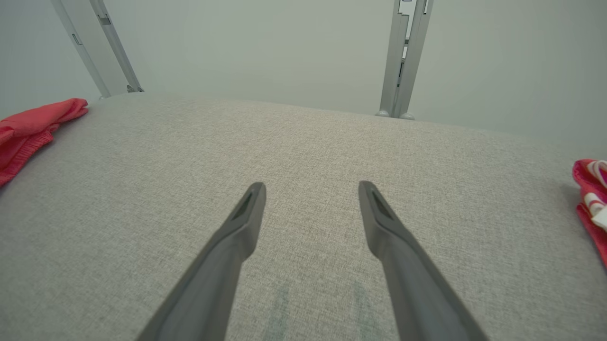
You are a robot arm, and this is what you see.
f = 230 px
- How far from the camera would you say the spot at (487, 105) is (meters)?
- Seen from the camera, the spot at (487, 105) lies at a depth of 0.518 meters.
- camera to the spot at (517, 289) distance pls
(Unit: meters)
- The depth of the spot at (517, 289) is 0.135 meters.
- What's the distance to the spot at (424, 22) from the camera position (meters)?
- Looking through the camera, the spot at (424, 22) is about 0.477 meters away.
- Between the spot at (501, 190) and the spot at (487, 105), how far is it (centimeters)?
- The segment joining the spot at (487, 105) and the spot at (501, 190) has a length of 43.5 centimeters.
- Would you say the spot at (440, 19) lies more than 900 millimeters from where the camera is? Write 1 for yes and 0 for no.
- 0
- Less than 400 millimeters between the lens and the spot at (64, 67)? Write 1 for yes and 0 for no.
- 0
